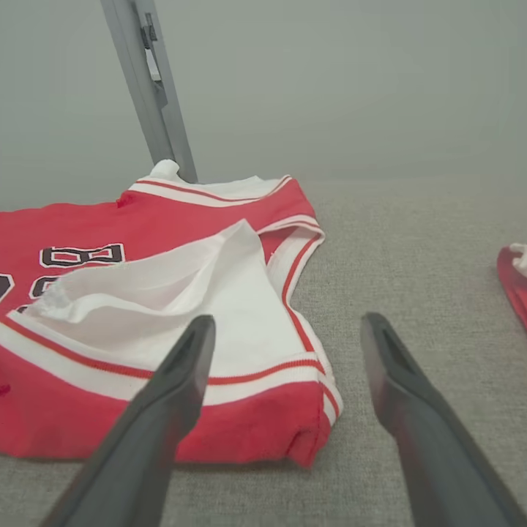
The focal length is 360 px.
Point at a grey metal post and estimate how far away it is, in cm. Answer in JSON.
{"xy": [132, 19], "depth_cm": 52.0}
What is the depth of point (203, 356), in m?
0.093
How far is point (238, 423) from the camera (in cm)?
12.9
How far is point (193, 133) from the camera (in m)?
0.619
